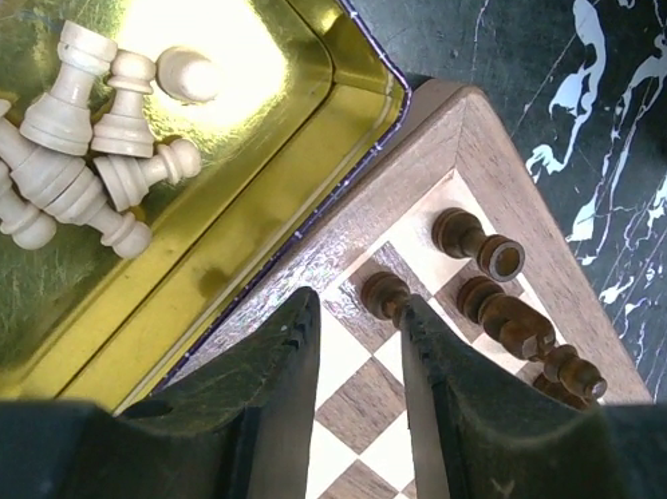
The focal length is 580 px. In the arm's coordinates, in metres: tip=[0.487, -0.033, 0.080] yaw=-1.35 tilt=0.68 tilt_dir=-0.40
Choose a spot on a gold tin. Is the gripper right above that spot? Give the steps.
Gold tin: at (59, 320)
Where the gripper would land: (309, 253)
Offset right in the picture ≈ -0.074 m
Offset up in the picture ≈ -0.017 m
Picture right, in the arm's axes = (cos(yaw), sin(yaw)) = (cos(-1.35), sin(-1.35)) = (0.219, -0.976)
Picture up, in the arm's axes = (-sin(yaw), cos(yaw)) = (0.976, 0.219)
Move = offset right × picture right + offset up × picture up = -0.074 × (0.219, -0.976) + (-0.017) × (0.976, 0.219) = (-0.033, 0.069) m
New position = tip + move = (0.487, -0.033) + (-0.033, 0.069) = (0.454, 0.036) m
Length of the move = √((-0.033)² + 0.069²) = 0.076 m
Lined up (within 0.02 m)? 0.076 ≥ 0.02, so no
